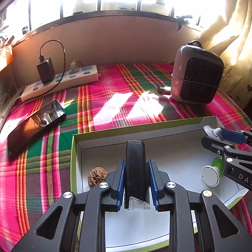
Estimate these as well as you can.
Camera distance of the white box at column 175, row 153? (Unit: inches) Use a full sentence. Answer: Seen from the camera, the white box at column 175, row 153 lies at a depth of 6.4 in.
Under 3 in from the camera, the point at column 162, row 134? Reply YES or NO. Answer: NO.
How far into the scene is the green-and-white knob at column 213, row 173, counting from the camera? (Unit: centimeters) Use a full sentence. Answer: The distance between the lens and the green-and-white knob at column 213, row 173 is 11.0 cm.
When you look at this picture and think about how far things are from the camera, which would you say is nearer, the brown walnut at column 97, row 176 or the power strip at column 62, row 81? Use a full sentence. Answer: In the depth comparison of the brown walnut at column 97, row 176 and the power strip at column 62, row 81, the closer one is the brown walnut.
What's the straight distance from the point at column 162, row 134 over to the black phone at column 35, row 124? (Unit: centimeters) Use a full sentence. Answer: The distance separating the point at column 162, row 134 and the black phone at column 35, row 124 is roughly 23.7 cm.
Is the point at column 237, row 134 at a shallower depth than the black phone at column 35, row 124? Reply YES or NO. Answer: YES.
